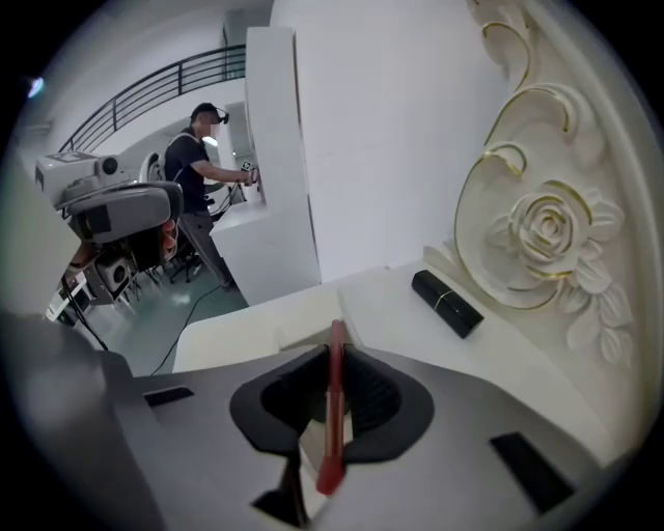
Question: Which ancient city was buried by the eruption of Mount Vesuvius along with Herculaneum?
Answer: Pompeii

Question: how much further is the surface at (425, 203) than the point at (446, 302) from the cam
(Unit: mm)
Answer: by 100 mm

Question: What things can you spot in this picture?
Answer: Gripper, slim reddish item, black tube, carved rose panel, white tabletop, person in a cap, machinery, balcony railing

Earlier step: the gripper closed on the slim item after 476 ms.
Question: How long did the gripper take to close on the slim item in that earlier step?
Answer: It took 476 ms to close.

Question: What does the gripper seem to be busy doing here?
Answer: It seems to be picking up or placing a slim reddish item at a white table.

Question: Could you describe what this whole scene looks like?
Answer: A gripper with black jaws holds a slim reddish item above a white surface, with a shiny black tube lying nearby. A cream-coloured carved panel with a rose and gold trim stands on the right. In the background, a person in a cap and dark shirt stands near some grey and white equipment, below a curved balcony railing.

